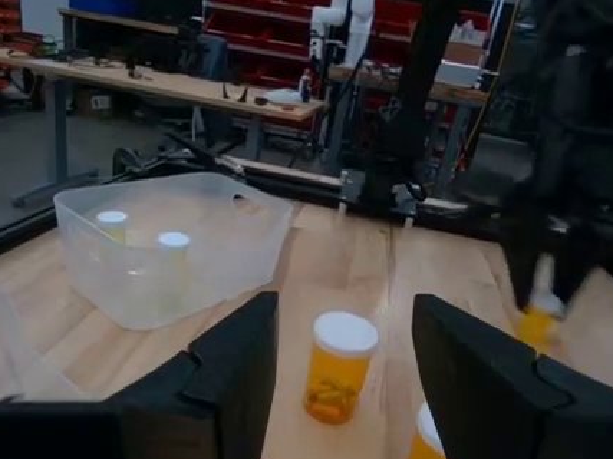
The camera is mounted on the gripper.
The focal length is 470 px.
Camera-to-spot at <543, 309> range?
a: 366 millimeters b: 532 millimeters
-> a
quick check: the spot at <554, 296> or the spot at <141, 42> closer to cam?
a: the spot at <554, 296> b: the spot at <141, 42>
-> a
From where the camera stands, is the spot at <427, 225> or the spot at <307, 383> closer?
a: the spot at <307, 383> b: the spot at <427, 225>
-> a
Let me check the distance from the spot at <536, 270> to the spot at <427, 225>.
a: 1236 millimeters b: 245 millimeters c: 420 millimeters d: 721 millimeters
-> c
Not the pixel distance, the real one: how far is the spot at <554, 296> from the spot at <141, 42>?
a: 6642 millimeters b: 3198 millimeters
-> b
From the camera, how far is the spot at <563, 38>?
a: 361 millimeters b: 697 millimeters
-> a
